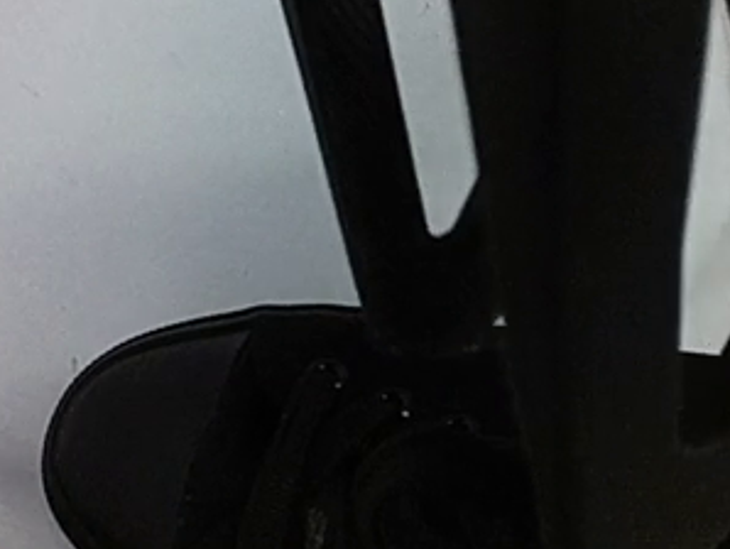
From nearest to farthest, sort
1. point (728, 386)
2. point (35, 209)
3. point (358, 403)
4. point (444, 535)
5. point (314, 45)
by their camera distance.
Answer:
1. point (728, 386)
2. point (314, 45)
3. point (444, 535)
4. point (358, 403)
5. point (35, 209)

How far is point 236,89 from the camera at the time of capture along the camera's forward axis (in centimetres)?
30.2

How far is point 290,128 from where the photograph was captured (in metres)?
0.282

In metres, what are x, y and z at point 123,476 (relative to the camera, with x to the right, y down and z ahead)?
(-0.053, 0.045, 0.175)

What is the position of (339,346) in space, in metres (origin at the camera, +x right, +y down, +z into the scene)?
(-0.006, 0.016, 0.187)

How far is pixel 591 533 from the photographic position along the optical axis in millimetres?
63

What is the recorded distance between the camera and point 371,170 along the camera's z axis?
98 millimetres

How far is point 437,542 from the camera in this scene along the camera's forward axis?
14.5 cm

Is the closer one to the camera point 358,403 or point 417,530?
point 417,530

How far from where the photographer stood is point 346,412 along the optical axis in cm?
17.0

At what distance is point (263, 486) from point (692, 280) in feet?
0.397

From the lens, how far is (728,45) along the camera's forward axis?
244 mm

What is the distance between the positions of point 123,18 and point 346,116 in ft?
0.971

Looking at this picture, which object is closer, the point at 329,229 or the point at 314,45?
the point at 314,45

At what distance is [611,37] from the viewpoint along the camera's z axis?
3.9 centimetres

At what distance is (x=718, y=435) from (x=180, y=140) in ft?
0.852

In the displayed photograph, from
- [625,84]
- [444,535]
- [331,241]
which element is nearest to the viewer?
[625,84]

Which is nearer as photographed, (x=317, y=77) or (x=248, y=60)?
(x=317, y=77)

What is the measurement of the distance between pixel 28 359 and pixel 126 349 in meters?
0.085

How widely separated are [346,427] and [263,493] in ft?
0.070

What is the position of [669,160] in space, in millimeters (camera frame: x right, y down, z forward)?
(17, -6, 44)

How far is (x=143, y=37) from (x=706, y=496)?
32.5 centimetres

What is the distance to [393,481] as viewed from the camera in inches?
6.08
